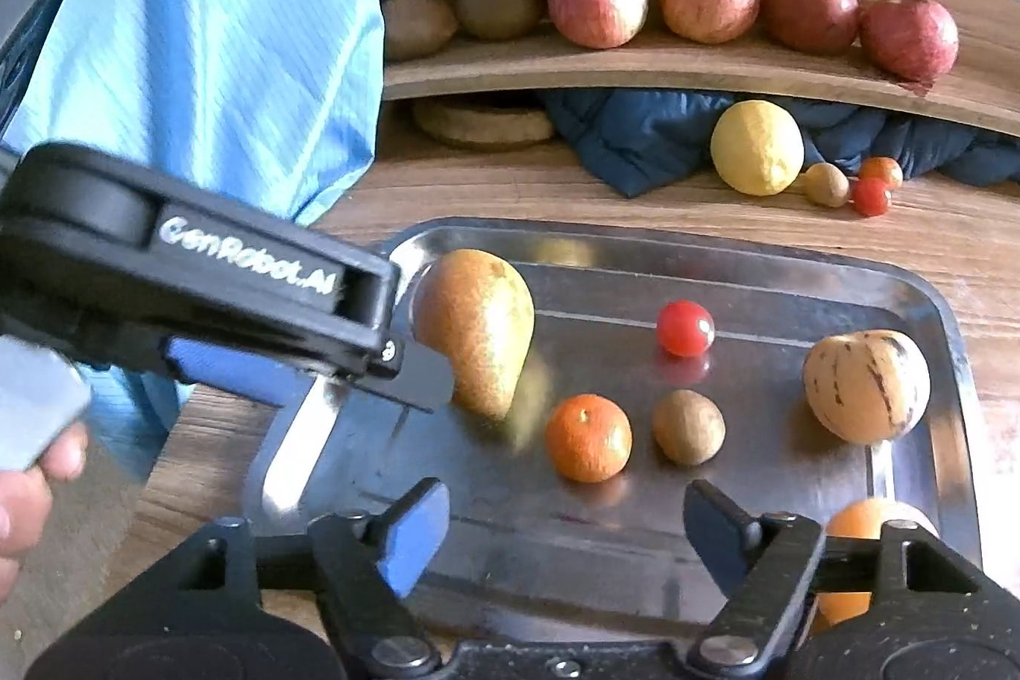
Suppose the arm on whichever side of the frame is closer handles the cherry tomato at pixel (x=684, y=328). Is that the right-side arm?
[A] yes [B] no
[A]
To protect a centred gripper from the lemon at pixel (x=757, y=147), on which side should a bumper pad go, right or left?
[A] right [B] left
[A]
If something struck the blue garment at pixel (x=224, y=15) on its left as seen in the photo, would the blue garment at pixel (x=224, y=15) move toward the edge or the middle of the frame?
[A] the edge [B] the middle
[B]
